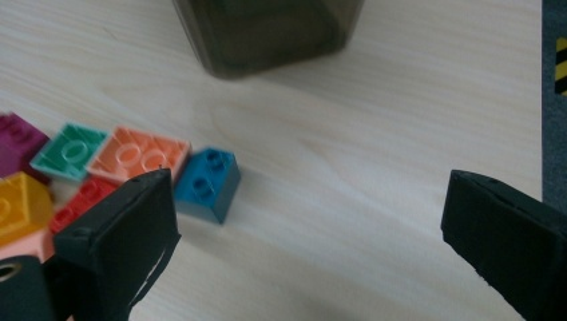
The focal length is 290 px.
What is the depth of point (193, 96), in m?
0.214
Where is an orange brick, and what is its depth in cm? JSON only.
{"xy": [139, 153], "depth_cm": 16.4}
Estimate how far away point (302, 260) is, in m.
0.154
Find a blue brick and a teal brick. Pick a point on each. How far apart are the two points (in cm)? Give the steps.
Blue brick: at (209, 182), depth ≈ 14.3 cm
Teal brick: at (68, 150), depth ≈ 16.6 cm
Gap in the image plane ≈ 8.9 cm
Depth gap = 16.6 − 14.3 = 2.3 cm
Total distance = √(gap in the image plane² + depth gap²) = √(8.9² + 2.3²) = 9.2 cm
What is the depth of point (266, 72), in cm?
22.5
